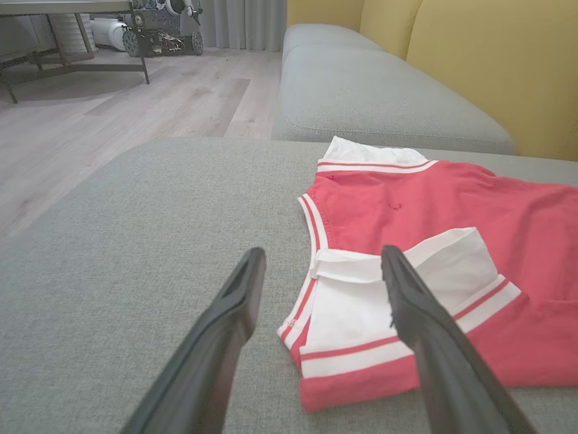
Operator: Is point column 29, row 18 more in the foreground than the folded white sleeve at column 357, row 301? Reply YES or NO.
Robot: NO
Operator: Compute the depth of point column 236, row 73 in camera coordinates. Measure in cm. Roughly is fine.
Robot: approx. 242cm
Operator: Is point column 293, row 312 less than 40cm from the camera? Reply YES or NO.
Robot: YES
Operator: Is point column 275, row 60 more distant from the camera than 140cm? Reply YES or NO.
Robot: YES
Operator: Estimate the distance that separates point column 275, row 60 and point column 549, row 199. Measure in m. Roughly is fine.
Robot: approx. 3.12m
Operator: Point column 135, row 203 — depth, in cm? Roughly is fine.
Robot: approx. 32cm
